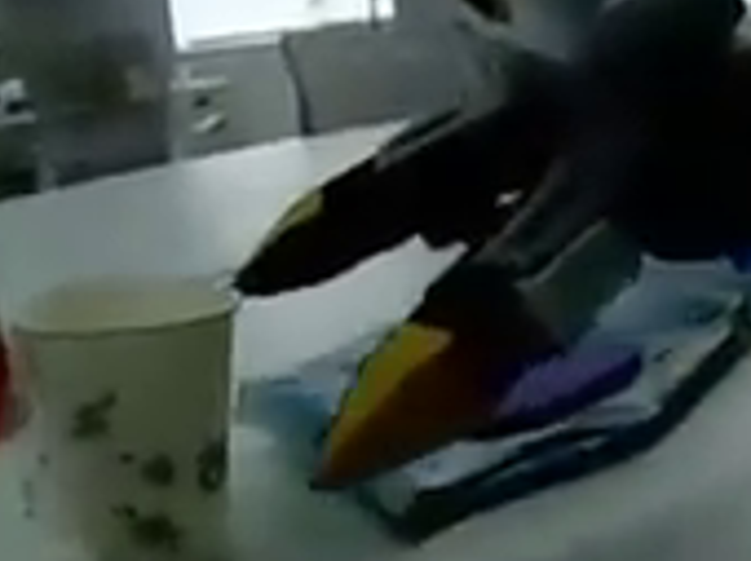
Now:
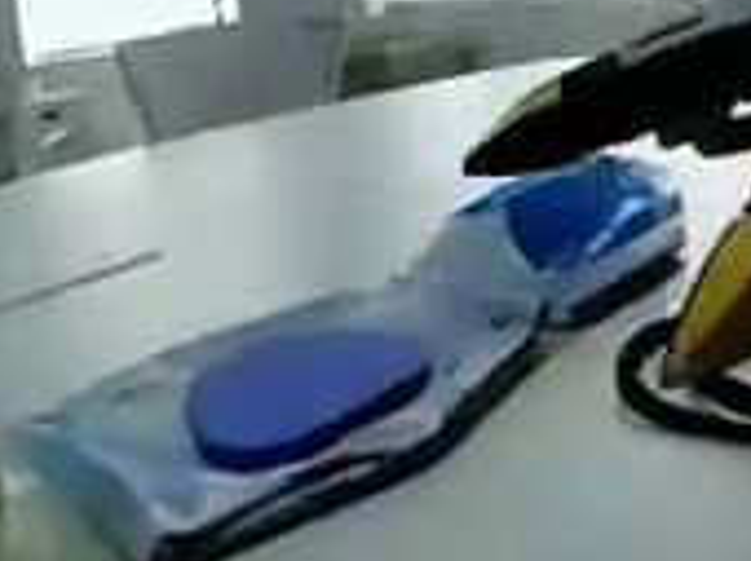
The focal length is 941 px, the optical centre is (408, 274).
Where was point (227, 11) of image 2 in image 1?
[381, 7]
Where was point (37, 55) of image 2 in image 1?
[188, 41]
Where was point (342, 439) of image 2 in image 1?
[568, 416]
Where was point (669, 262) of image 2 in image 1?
out of view
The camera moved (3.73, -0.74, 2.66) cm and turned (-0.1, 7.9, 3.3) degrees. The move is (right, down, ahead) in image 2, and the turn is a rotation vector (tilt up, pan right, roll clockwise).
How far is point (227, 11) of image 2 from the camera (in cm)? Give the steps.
Same point in image 1: (381, 7)
Lens distortion: too large to triangulate
Estimated depth ≈ 349.8 cm
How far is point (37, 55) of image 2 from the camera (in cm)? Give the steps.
Same point in image 1: (188, 41)
Lens distortion: too large to triangulate
Estimated depth ≈ 447.7 cm
